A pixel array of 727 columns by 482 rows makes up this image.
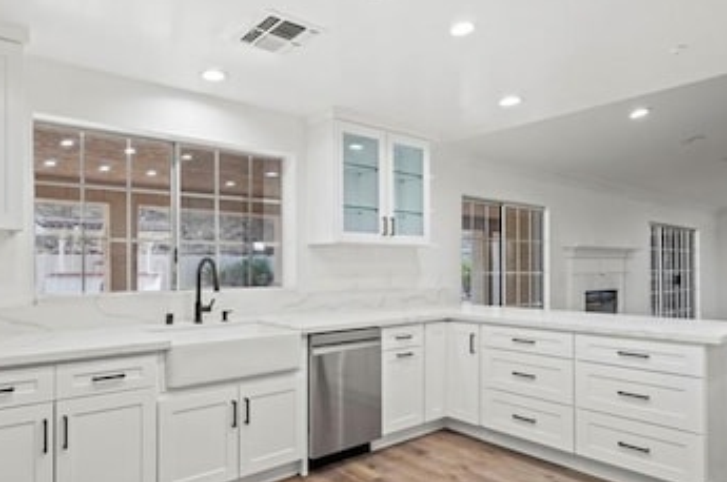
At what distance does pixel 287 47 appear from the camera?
268 cm

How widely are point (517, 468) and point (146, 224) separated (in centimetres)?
283

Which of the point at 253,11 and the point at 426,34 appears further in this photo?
the point at 426,34

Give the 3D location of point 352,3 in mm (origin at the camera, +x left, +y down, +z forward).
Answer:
(89, -1088, 2343)

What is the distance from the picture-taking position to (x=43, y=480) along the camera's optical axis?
180cm

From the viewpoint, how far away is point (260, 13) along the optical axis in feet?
7.61

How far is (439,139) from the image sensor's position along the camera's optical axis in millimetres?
4845

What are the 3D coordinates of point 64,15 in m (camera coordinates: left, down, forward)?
(1.44, -1.07, 2.14)

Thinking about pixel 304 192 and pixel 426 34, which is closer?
pixel 426 34

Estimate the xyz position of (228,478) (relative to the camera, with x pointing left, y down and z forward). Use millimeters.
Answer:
(748, 1288, 2465)

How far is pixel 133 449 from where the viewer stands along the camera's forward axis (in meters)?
2.09

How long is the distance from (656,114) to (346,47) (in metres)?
3.80

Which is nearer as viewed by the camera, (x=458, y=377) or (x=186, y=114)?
(x=186, y=114)

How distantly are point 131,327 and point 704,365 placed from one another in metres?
3.09

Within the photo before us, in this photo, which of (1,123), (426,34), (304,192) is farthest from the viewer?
(304,192)

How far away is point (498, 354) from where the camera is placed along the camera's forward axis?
3650 millimetres

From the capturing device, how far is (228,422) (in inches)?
97.8

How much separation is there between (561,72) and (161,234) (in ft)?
9.00

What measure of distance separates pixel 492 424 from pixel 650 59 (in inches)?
97.9

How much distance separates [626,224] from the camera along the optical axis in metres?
8.39

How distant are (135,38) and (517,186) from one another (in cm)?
471

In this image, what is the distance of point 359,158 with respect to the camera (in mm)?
3967

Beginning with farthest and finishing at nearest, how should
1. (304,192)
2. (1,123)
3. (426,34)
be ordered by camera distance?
(304,192) > (426,34) > (1,123)
